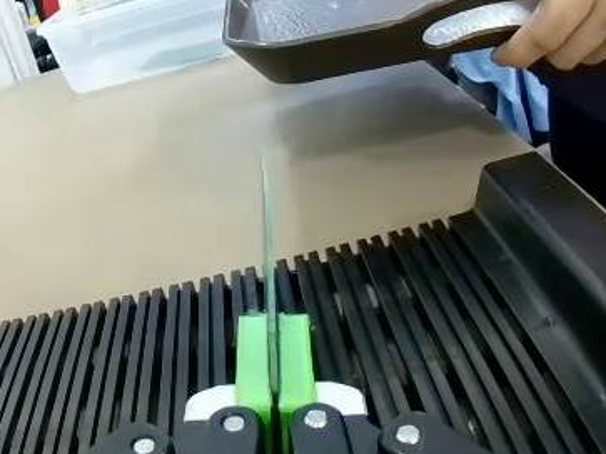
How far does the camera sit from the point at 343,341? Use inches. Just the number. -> 9.7
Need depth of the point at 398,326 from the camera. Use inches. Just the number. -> 9.6
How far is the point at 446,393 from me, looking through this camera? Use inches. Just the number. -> 8.2
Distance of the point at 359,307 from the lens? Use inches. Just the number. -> 10.2
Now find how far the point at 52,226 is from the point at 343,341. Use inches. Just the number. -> 10.4
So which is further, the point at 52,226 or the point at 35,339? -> point at 52,226
